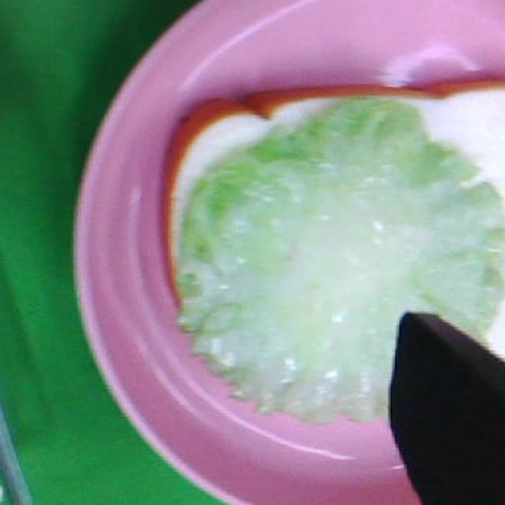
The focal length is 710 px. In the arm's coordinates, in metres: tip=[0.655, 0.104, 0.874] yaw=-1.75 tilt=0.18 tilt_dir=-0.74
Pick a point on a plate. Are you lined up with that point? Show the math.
Plate: pixel (418, 12)
Going straight down, the gripper lands at: (127, 197)
Error right in the picture ~ 0.100 m
Error up in the picture ~ 0.063 m
Picture right, in the arm's axes = (cos(yaw), sin(yaw)) = (cos(-1.75), sin(-1.75)) = (-0.178, -0.984)
Picture up, in the arm's axes = (-sin(yaw), cos(yaw)) = (0.984, -0.178)
Move = error right * picture right + error up * picture up = 0.100 * (-0.178, -0.984) + 0.063 * (0.984, -0.178) = (0.044, -0.110) m
Target = tip + move = (0.655, 0.104) + (0.044, -0.110) = (0.699, -0.006) m
Length of the move = sqrt(0.044**2 + (-0.110)**2) = 0.118 m
Lined up (within 0.02 m)? 0.118 >= 0.02, so no
